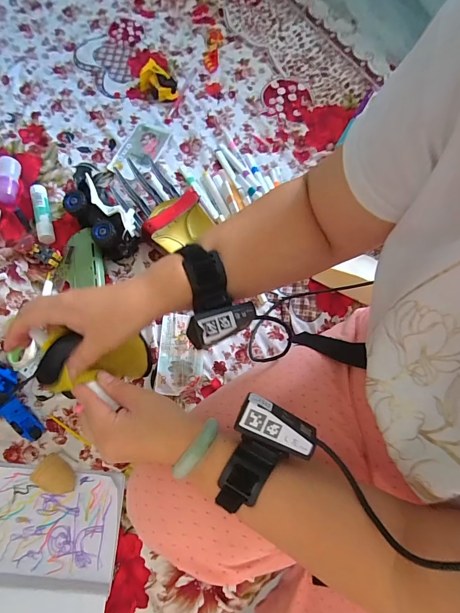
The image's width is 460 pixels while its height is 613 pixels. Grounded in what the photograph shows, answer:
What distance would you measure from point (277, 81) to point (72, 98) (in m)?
0.404

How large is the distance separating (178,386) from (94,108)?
21.79 inches

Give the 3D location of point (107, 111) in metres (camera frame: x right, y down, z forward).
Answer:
(-0.235, -0.340, 0.690)

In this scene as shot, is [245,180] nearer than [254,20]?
Yes

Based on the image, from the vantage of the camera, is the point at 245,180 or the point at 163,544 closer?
the point at 163,544

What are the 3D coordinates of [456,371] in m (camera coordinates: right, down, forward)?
(0.156, 0.053, 0.253)

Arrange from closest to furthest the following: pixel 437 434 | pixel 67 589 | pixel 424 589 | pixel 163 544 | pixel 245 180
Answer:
pixel 424 589, pixel 437 434, pixel 163 544, pixel 67 589, pixel 245 180

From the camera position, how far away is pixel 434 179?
23.9 cm

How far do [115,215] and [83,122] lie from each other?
265 millimetres

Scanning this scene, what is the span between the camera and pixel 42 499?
396mm

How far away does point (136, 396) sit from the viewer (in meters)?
0.294

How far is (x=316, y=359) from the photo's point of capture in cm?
42.6

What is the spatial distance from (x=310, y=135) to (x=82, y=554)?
0.812 metres

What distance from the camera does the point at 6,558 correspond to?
35.5 cm

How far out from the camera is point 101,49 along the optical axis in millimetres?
767

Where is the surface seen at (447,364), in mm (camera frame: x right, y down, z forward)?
(153, 48, 258)

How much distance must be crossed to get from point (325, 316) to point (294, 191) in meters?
0.278

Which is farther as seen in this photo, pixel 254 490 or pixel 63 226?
pixel 63 226

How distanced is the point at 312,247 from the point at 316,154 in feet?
1.434

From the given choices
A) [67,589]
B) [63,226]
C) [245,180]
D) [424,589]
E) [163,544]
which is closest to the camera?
[424,589]

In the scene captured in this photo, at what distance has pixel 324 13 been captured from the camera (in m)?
0.912

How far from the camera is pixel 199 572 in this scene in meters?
0.292

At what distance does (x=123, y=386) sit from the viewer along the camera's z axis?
0.984 feet
